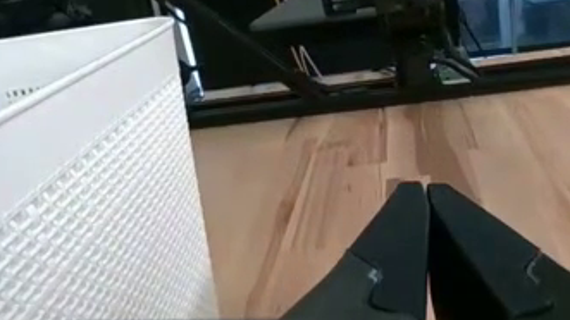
[request] I'd like the distance from the camera to the surface at (352, 45). (in cm) Number only.
[reply] 115.5
[request] distance camera the surface at (505, 191)
(in cm) Number only.
[reply] 49.0
[request] Estimate the distance from the camera to the surface at (290, 279). (in cm) Number only.
[reply] 44.5
[request] distance from camera to the surface at (142, 24) in cm? Number only.
[reply] 27.4
[request] At what distance from the camera does the surface at (372, 234) appear in cm? Number only.
[reply] 8.0
[request] camera to the surface at (224, 176) distance pls
(in cm) Number only.
[reply] 65.9
[request] Find the distance between the surface at (0, 186) and the camera. (in cm) Number only.
[reply] 16.9
